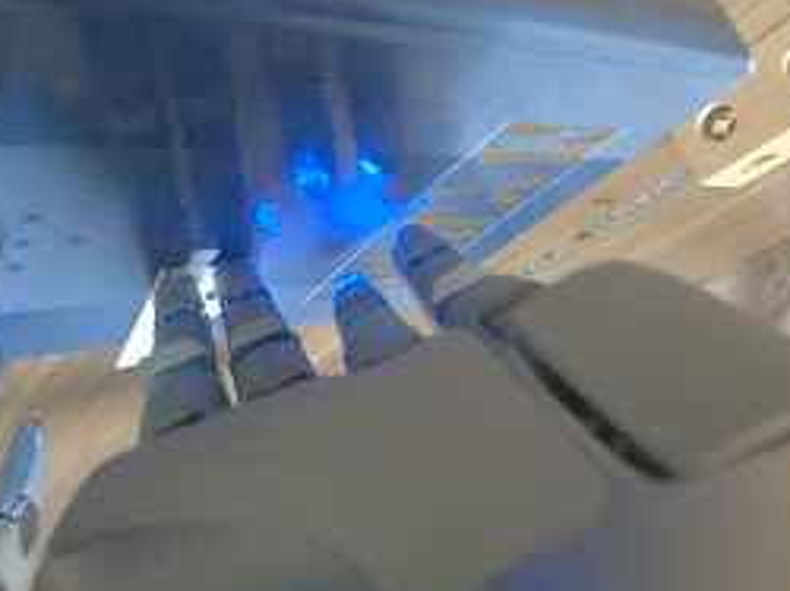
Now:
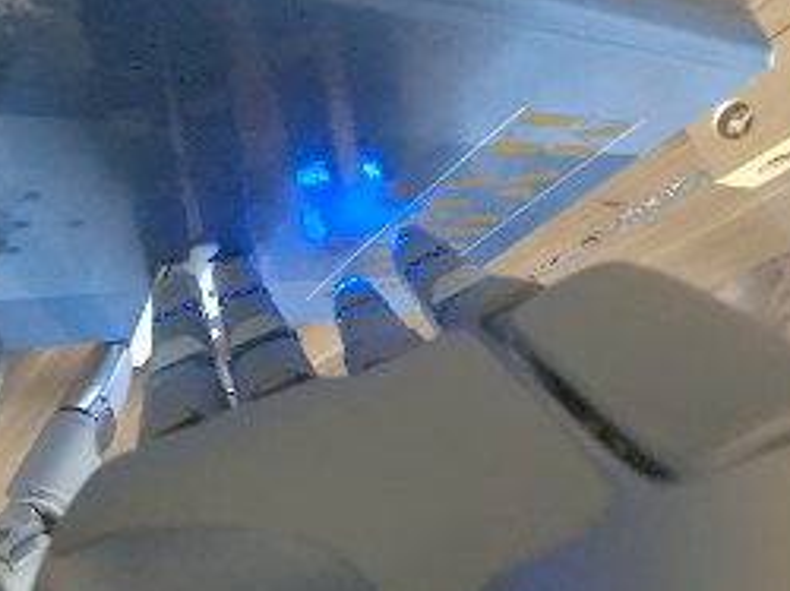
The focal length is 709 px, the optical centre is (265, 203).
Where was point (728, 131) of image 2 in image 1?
[712, 132]
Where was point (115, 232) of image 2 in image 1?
[114, 248]
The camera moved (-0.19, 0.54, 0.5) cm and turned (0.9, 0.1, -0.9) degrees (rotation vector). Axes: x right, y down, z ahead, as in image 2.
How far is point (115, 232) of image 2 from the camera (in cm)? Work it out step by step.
Same point in image 1: (114, 248)
Lens distortion: small
Corrected for the turn = (114, 248) rotated by (-0.9, -0.1, 0.9) degrees = (112, 257)
Parallax in y = 257 - 232 = 25 px
Pixels from centre = 257 - 203 = 54 px
Depth = (focal length * move down - pixels from centre * move ahead) / parallax = (709 * 0.54 - 54 * 0.5) / 25 = (382.86 - 27) / 25 = 355.86 / 25 = 14.2 cm
